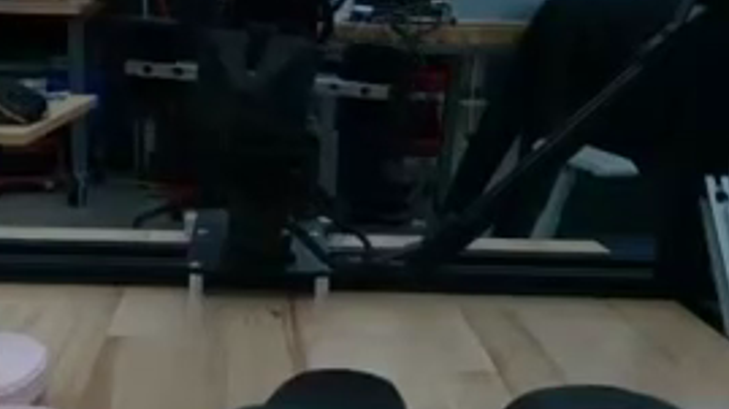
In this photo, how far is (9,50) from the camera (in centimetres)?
481.2

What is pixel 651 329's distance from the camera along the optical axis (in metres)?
0.785

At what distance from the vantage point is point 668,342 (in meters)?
0.749

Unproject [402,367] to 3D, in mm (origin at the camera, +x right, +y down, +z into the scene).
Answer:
(27, 121, 655)

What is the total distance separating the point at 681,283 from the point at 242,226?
40.5cm

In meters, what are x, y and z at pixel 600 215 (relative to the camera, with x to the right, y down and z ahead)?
(0.669, 0.042, 2.694)

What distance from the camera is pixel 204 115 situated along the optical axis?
0.567 metres

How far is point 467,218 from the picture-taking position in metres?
0.854

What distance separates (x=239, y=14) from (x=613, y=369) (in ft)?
1.241

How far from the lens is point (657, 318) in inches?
31.92

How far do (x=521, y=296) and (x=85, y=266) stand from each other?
40.9cm

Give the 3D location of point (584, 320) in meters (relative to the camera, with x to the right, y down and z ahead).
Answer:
(0.186, 0.103, 0.788)

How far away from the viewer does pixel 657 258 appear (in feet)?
2.849

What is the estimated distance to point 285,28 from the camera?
599 millimetres

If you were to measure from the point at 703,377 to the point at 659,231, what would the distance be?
20.5cm

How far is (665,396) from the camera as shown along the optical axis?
640 millimetres

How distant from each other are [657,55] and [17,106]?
1979 mm
